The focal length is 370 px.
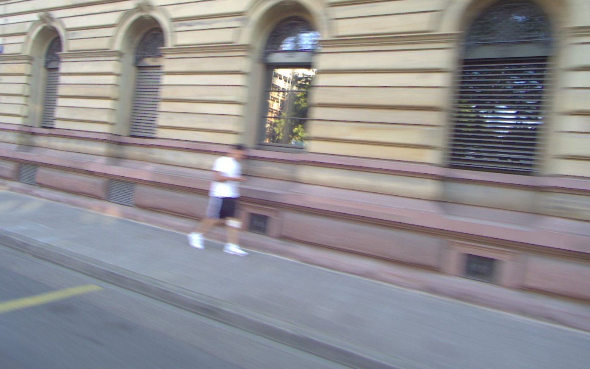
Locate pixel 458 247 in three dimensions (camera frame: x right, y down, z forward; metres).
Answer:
(2.25, 0.83, 5.23)

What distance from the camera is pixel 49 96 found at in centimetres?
980

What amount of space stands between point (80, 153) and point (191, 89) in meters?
3.50

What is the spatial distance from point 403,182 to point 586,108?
90.4 inches

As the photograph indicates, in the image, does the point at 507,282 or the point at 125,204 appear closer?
the point at 507,282

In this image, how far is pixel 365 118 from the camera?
586 cm

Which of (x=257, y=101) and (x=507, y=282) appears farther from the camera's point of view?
(x=257, y=101)

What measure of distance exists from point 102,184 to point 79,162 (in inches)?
34.0

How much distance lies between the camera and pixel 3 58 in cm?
978

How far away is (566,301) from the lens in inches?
186

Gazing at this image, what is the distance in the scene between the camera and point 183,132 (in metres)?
7.30

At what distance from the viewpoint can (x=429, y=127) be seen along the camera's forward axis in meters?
5.53

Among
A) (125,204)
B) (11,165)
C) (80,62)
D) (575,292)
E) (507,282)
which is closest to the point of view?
(575,292)

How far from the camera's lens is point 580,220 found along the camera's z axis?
4.76 metres

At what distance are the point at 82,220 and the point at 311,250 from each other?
15.3ft

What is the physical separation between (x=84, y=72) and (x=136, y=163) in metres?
2.49

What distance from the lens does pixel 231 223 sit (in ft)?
19.4

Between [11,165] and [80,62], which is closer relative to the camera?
[80,62]

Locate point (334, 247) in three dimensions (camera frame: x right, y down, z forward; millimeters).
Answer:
(609, 944, 5789)

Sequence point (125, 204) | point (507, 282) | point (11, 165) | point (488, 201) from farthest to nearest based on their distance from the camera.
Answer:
point (11, 165), point (125, 204), point (488, 201), point (507, 282)

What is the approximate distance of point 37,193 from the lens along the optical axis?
28.7ft

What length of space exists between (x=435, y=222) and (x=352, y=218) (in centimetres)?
120

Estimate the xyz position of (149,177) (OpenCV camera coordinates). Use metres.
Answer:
(-2.97, -0.13, 7.33)
